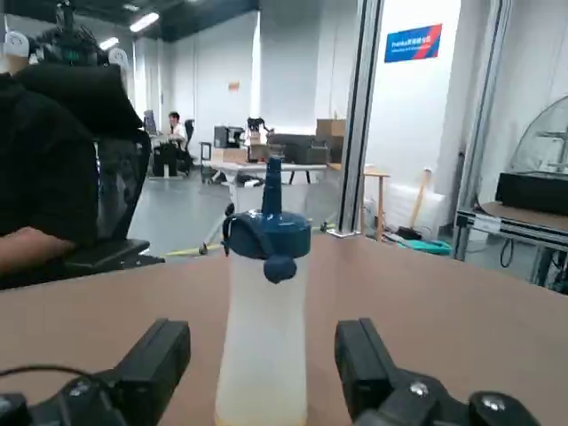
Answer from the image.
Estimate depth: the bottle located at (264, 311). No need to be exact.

22 centimeters

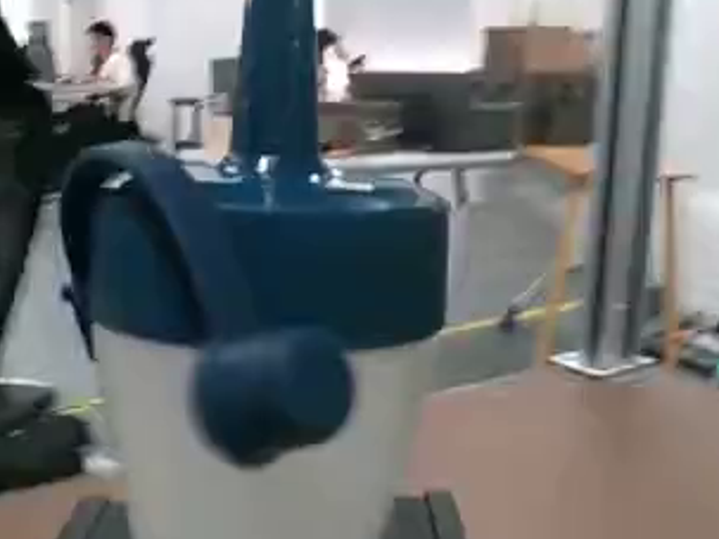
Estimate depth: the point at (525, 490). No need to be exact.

52 centimeters

